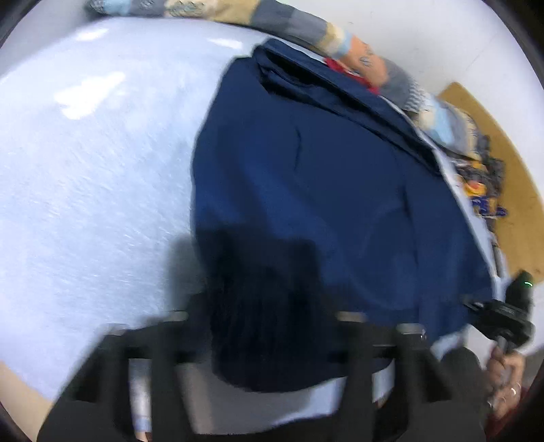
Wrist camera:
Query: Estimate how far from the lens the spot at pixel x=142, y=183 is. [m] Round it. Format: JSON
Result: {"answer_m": 0.11}
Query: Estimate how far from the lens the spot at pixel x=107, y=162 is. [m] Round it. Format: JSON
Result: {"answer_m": 0.11}
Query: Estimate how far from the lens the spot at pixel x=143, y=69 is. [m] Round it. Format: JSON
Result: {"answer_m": 0.16}
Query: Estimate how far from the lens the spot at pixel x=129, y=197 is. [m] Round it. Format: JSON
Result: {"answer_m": 0.10}
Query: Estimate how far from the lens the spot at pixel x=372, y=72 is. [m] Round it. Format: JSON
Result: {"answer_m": 0.42}
